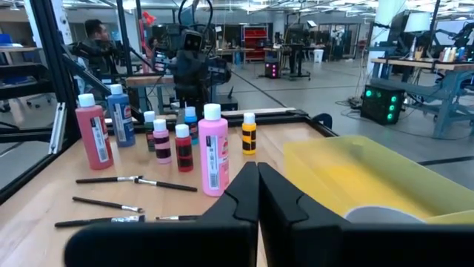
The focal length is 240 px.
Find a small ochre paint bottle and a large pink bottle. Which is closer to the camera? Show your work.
Small ochre paint bottle: pixel (249, 125), depth ≈ 56.4 cm
Large pink bottle: pixel (212, 124), depth ≈ 38.8 cm
Comparison: 38.8 < 56.4
Closer: large pink bottle
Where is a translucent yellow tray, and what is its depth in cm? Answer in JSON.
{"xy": [349, 173], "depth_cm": 49.8}
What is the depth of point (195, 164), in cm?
54.8
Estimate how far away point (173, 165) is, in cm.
54.6
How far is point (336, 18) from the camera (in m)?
5.302
